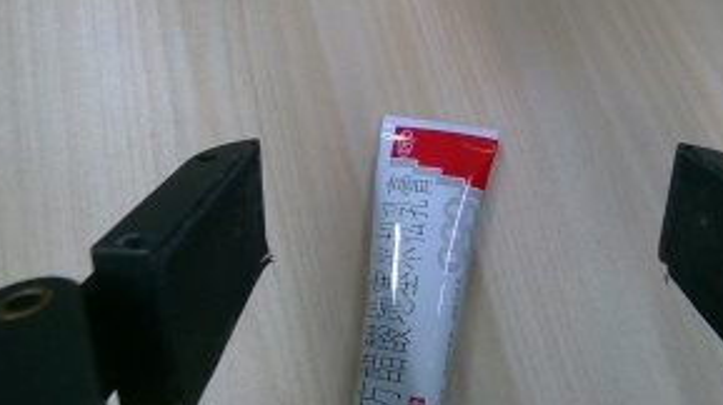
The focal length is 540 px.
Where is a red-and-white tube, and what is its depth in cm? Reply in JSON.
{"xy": [421, 268], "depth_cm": 13.6}
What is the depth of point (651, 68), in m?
0.18
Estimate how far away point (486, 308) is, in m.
0.15
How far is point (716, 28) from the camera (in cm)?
18.5
